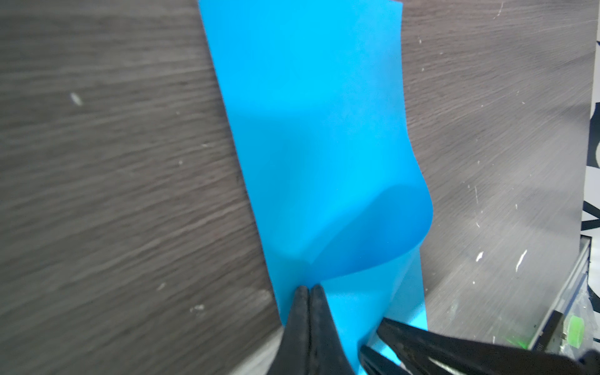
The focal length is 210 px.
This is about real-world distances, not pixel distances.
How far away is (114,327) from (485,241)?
10.00 inches

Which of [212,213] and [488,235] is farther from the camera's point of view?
[488,235]

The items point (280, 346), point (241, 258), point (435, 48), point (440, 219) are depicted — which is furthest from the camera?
point (440, 219)

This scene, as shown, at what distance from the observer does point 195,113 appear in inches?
2.75

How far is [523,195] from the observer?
223 mm

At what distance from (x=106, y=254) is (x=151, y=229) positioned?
13 millimetres

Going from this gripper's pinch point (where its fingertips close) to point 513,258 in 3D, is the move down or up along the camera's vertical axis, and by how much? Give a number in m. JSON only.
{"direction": "down", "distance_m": 0.029}

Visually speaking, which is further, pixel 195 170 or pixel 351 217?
pixel 351 217

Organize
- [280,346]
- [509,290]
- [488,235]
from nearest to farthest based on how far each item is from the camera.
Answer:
[280,346], [488,235], [509,290]

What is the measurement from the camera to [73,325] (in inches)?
2.38

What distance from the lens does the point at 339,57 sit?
89mm

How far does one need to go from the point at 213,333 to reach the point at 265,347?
0.025 metres

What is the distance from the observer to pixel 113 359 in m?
0.066

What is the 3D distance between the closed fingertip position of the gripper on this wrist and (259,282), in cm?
2.3

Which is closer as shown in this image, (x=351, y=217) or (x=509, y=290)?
(x=351, y=217)

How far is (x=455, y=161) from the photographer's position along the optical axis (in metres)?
0.150

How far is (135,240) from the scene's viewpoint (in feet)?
0.215

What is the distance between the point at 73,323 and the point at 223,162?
0.060 metres

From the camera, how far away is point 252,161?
7.9 centimetres

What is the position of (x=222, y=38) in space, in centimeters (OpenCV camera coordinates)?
(-2.8, -4.4, 6.9)

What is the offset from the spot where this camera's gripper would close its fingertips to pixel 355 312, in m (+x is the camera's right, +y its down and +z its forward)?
(0.026, 0.013, 0.014)

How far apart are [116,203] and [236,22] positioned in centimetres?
6.6

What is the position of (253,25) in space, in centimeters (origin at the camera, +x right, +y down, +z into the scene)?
(-1.9, -5.0, 7.3)

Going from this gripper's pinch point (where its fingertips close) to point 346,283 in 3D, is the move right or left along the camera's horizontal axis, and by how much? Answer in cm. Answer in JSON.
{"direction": "right", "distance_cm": 2.0}

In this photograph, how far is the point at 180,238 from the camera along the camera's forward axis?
7.2 cm

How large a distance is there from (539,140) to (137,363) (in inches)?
14.47

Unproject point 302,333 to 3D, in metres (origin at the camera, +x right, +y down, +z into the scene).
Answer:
(-0.001, 0.045, 0.066)
